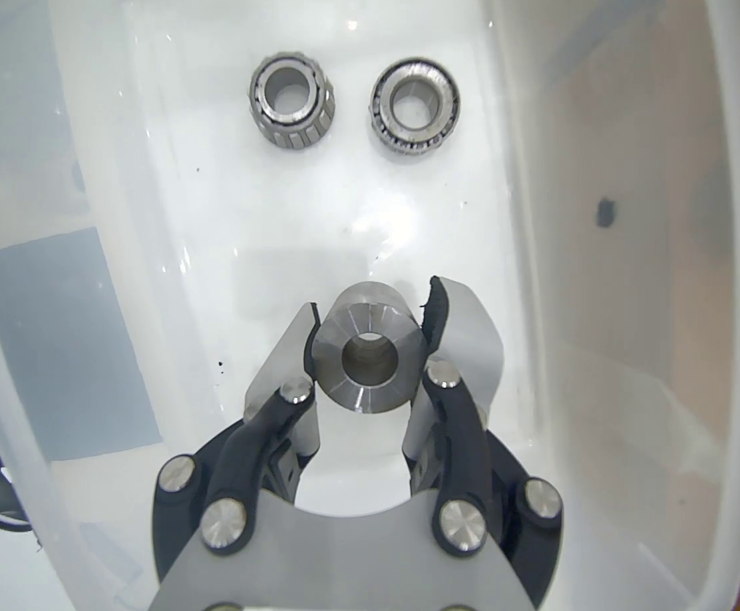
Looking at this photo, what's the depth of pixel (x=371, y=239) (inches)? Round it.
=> approximately 6in
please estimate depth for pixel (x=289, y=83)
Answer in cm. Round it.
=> approximately 14cm
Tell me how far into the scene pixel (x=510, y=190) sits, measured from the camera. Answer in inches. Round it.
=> approximately 6in
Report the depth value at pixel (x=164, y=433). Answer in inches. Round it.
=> approximately 7in
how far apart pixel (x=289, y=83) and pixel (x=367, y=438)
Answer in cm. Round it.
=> approximately 18cm
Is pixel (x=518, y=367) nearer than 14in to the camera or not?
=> yes
